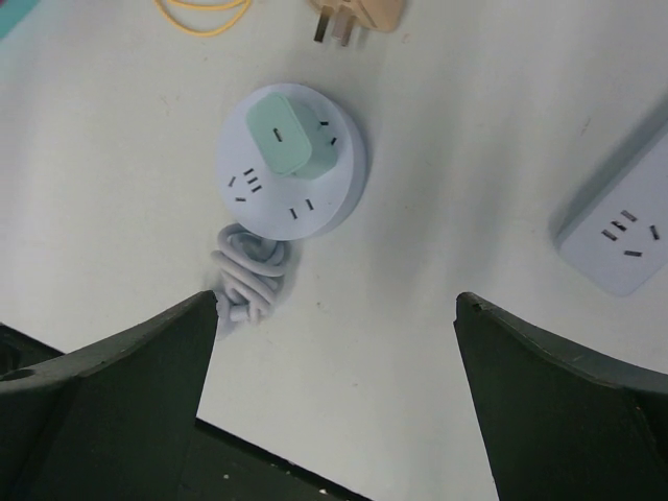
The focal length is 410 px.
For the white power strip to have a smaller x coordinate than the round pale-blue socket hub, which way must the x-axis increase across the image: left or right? Left
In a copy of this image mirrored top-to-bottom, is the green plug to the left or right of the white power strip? Left
